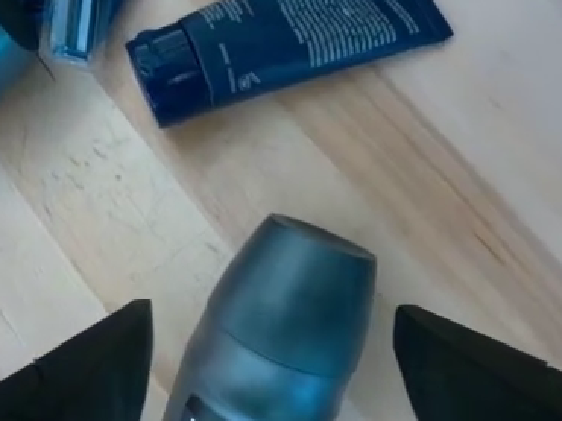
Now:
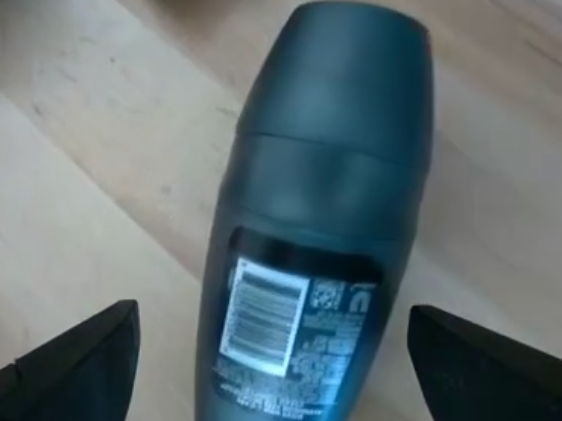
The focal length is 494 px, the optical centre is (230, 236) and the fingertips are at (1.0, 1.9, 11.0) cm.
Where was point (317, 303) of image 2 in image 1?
out of view
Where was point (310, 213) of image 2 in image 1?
[250, 405]
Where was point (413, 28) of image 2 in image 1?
[361, 265]
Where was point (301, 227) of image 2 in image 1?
[242, 413]
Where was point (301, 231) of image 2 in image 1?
[241, 417]
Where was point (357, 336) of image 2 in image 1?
out of view
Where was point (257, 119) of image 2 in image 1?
[220, 313]
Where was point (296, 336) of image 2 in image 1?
out of view
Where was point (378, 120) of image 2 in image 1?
[317, 344]
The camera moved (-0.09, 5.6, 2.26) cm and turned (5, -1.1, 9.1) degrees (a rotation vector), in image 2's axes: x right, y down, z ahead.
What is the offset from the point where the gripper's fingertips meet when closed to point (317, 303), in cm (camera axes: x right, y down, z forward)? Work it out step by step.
In image 1: out of view, so can't triangulate
Depth by eye ≈ 9.8 cm
Right of the camera = (x − centre x) × depth / focal length = (317 − 230) × 9.8 / 494 = 1.7 cm
Down from the camera = (y − centre y) × depth / focal length = (303 − 236) × 9.8 / 494 = 1.3 cm
From the fingertips = (right, down, depth) − fingertips = (1.7, 1.3, 9.8) − (1.0, 1.9, 11.0) = (0.7, -0.6, -1.2) cm
If I closed now, would that point be between the fingertips? yes
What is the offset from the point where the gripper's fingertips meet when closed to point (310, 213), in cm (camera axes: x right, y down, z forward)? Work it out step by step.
In image 1: (250, 405)
Lens distortion: small
With the camera's turn undone = (250, 405) rotated by (-5, 1.1, -9.1) degrees = (291, 449)
Shift in y = 449 − 213 = 236 px
Pixels from centre = 449 − 236 = 213 px
Depth = (focal length × move down − pixels from centre × move ahead) / shift = (494 × 5.6 − 213 × 2.26) / 236 = (2766.4 − 481.38) / 236 = 2285.02 / 236 = 9.7 cm
Right of the camera = (x − centre x) × depth / focal length = (310 − 230) × 9.7 / 494 = 1.6 cm
Down from the camera = (y − centre y) × depth / focal length = (213 − 236) × 9.7 / 494 = -0.5 cm
From the fingertips = (right, down, depth) − fingertips = (1.6, -0.5, 9.7) − (1.0, 1.9, 11.0) = (0.6, -2.4, -1.3) cm
If I closed now, would that point be between the fingertips? no
